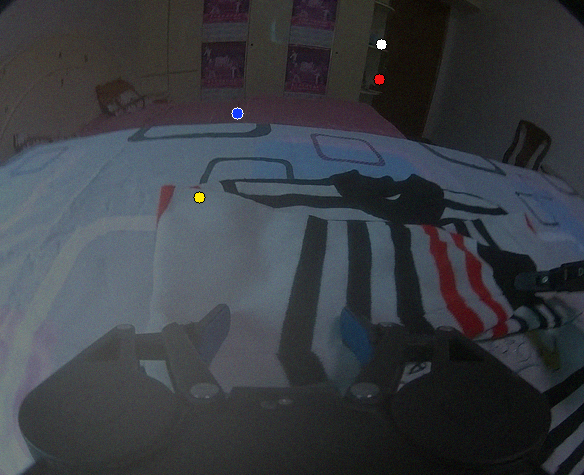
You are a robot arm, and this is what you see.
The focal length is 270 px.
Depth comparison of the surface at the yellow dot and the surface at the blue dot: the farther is the surface at the blue dot.
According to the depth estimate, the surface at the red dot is 2.27 m from the camera.
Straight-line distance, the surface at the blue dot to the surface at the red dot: 1.87 m.
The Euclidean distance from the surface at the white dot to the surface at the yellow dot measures 2.85 m.
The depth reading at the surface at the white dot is 1.99 m.
